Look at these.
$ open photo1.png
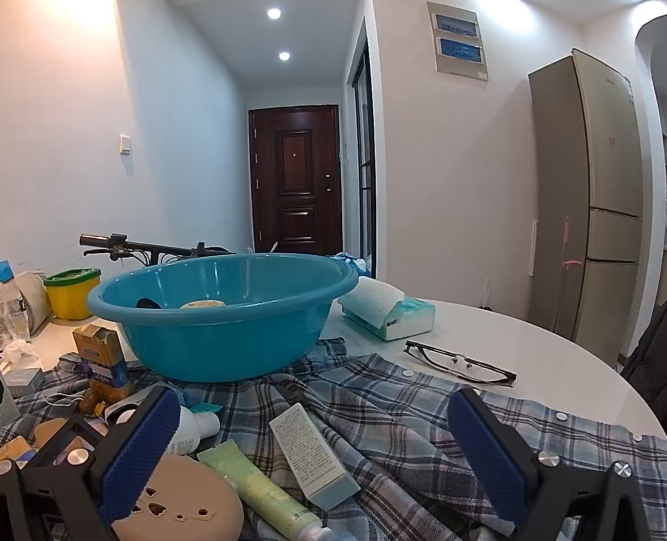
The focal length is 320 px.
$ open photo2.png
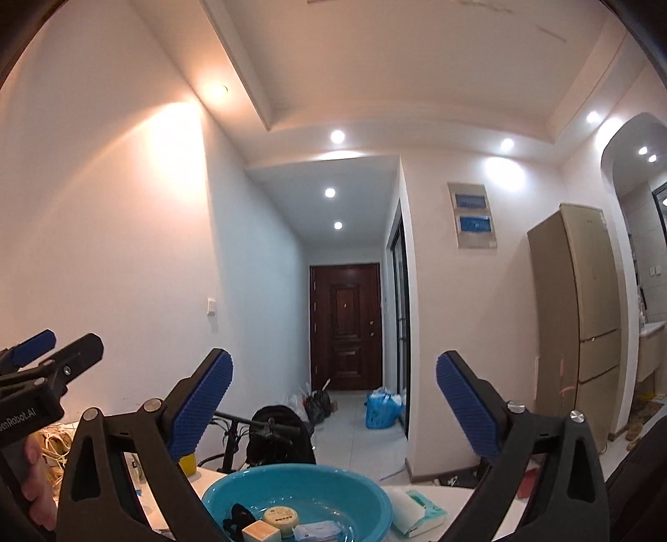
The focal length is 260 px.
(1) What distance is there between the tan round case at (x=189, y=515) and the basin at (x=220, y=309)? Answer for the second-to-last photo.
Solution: ~15.5 cm.
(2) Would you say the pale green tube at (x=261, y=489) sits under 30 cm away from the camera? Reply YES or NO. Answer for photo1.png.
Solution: YES.
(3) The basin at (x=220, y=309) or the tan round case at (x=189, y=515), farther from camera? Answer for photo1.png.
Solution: The basin.
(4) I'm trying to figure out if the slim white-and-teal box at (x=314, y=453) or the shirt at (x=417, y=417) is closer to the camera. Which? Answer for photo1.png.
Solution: The slim white-and-teal box.
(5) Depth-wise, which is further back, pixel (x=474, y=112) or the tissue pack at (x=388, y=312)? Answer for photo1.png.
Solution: Pixel (x=474, y=112).
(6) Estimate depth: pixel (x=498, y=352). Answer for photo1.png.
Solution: ~36.8 cm.
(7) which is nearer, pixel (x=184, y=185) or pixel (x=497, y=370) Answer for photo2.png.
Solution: Pixel (x=184, y=185).
